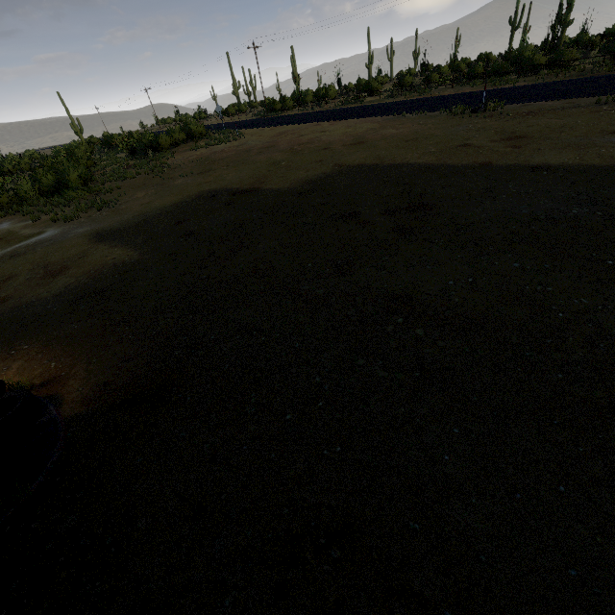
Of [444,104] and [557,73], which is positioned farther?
[557,73]

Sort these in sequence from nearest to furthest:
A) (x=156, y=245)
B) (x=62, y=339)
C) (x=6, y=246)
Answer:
(x=62, y=339) → (x=156, y=245) → (x=6, y=246)

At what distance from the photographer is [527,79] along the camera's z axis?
76.4ft

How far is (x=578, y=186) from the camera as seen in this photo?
7039 mm

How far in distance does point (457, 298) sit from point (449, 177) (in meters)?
6.25

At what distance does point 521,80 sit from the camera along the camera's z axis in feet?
77.0

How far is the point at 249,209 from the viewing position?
10.2 meters

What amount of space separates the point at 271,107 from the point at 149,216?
38.7 meters

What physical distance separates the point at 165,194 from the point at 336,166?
8.28 m

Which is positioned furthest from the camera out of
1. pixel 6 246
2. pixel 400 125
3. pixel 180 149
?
pixel 180 149

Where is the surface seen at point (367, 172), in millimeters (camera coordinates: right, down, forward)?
(2191, -4926, 11219)

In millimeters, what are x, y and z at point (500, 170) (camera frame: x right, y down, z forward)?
(5561, -3952, 8875)

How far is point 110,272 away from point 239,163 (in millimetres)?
12227

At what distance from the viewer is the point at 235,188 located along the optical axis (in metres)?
13.0

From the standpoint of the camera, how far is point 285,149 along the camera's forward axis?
1825 cm

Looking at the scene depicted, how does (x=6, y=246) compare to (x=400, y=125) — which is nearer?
(x=6, y=246)

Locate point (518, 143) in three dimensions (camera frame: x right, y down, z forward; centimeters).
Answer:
(737, -572, 1074)

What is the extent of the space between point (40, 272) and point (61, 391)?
6.64 meters

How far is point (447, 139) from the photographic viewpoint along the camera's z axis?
1298 cm

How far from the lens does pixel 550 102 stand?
14.9 metres

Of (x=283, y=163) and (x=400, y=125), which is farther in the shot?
(x=400, y=125)

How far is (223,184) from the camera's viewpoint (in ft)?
46.1

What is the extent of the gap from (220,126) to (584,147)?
4368 cm
